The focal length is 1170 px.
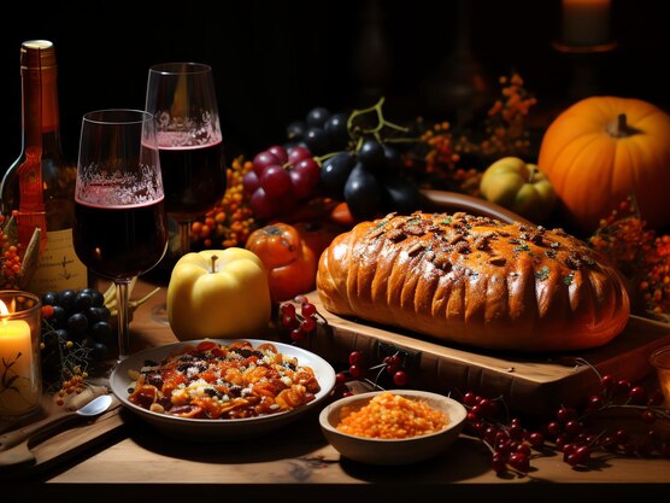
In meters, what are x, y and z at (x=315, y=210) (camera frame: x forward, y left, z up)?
(2.69, 0.05, 0.09)

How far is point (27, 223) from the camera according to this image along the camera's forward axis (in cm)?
226

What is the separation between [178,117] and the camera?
2267mm

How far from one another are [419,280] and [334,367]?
27 cm

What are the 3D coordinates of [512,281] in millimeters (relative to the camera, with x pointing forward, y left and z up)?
(2016, -306, -52)

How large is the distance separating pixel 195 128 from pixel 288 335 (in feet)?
1.44

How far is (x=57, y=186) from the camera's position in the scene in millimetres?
2268

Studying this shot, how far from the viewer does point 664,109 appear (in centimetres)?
383

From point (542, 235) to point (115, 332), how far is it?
86 cm

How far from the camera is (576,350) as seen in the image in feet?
6.63

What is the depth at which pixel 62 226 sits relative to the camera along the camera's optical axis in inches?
89.6

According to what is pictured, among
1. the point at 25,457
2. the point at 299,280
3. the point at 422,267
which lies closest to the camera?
the point at 25,457

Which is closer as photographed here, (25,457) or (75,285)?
(25,457)

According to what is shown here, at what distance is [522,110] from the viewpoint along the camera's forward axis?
3118mm

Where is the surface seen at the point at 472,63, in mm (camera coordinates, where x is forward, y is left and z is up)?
(3798, -447, 610)

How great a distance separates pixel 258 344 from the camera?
7.11ft

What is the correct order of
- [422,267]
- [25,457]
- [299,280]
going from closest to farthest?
[25,457] → [422,267] → [299,280]

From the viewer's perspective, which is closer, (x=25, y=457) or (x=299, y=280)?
(x=25, y=457)

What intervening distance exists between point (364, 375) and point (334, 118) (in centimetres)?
83

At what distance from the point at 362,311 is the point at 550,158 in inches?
37.3

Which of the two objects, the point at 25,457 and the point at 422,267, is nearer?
the point at 25,457

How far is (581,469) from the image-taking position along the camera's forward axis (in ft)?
5.98

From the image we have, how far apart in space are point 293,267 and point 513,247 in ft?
1.90
